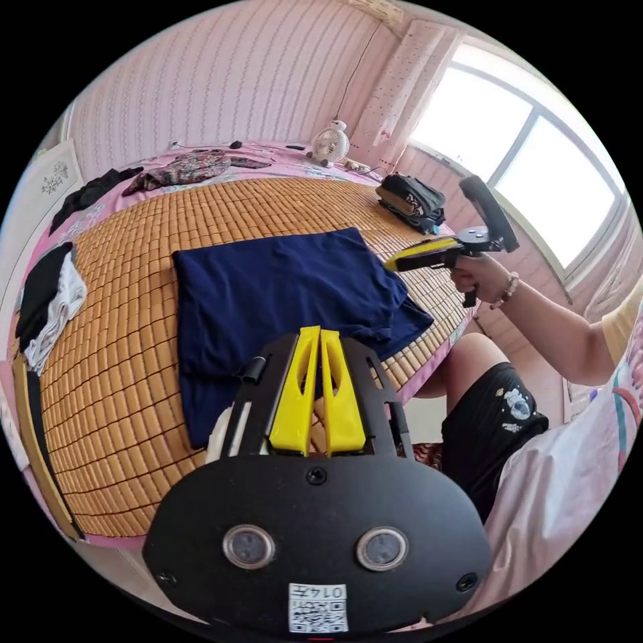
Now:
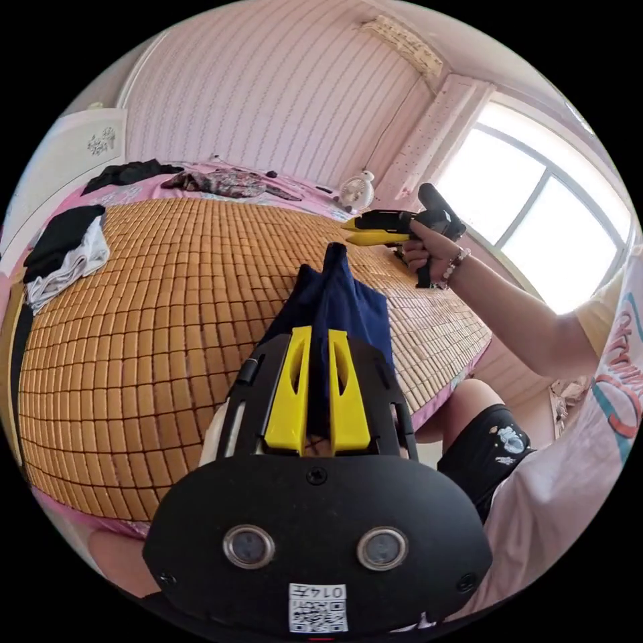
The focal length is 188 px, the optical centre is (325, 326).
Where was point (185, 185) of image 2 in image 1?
[146, 186]
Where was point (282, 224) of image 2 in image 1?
[251, 198]
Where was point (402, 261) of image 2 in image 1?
[388, 210]
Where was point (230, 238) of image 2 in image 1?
[198, 229]
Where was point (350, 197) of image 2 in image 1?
[324, 150]
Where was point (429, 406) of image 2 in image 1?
[426, 367]
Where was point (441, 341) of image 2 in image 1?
[436, 293]
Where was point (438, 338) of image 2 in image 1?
[433, 291]
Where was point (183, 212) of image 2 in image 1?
[148, 216]
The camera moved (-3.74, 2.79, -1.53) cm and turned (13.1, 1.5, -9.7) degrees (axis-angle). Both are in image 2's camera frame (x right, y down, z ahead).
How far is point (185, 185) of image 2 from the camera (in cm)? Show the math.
In image 1: (146, 186)
Lens distortion: too large to triangulate
Depth ≈ 49.5 cm
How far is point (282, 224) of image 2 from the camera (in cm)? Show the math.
In image 1: (251, 198)
Lens distortion: too large to triangulate
Depth ≈ 56.0 cm
